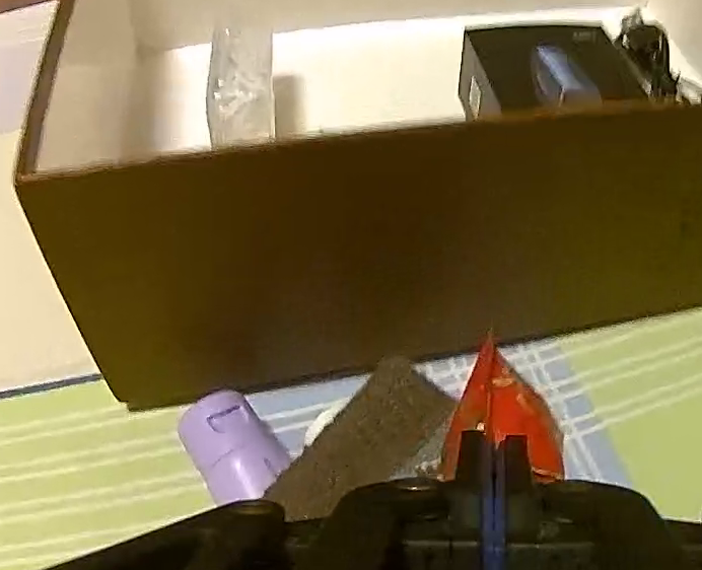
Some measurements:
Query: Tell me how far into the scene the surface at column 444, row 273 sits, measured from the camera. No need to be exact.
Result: 0.26 meters.
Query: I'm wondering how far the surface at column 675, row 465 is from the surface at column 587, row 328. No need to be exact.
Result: 0.07 meters.
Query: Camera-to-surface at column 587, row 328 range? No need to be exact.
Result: 0.30 meters.
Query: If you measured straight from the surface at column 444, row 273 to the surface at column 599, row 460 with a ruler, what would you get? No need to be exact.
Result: 0.09 meters.
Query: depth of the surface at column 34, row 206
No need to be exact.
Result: 0.21 meters.
